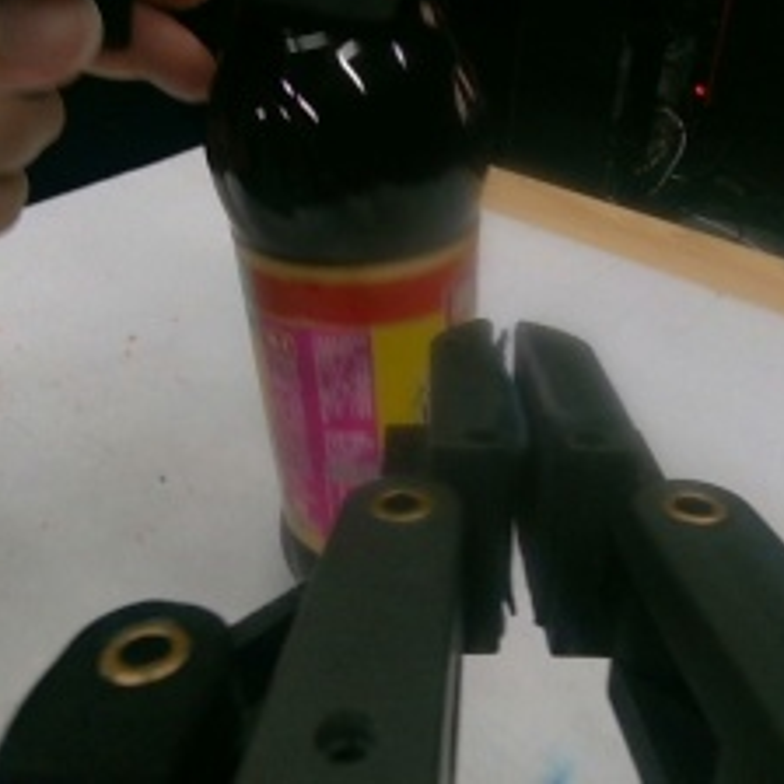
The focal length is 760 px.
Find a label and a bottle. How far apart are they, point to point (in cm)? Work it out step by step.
Label: pixel (344, 320), depth ≈ 16.9 cm
Bottle: pixel (344, 110), depth ≈ 14.6 cm
Difference in the image plane ≈ 3.9 cm
Depth difference = 16.9 - 14.6 = 2.3 cm
Distance = √(difference in the image plane² + depth difference²) = √(3.9² + 2.3²) = 4.5 cm
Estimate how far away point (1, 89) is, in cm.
13.6
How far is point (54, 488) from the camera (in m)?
0.29
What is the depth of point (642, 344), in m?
0.37
